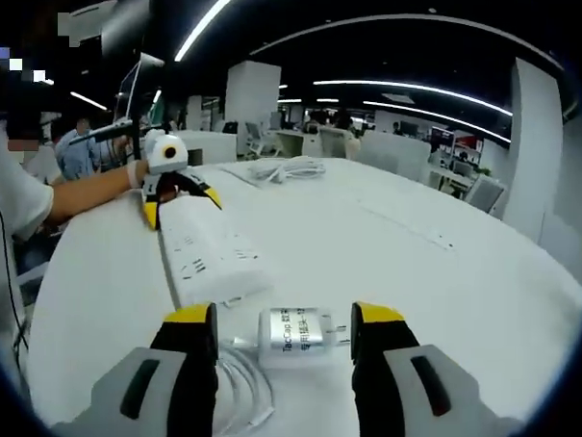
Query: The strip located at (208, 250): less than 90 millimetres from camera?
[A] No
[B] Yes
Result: A
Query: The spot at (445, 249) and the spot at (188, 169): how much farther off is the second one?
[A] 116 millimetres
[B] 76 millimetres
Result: B
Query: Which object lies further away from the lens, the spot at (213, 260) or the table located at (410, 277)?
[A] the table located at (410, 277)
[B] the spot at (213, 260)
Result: A
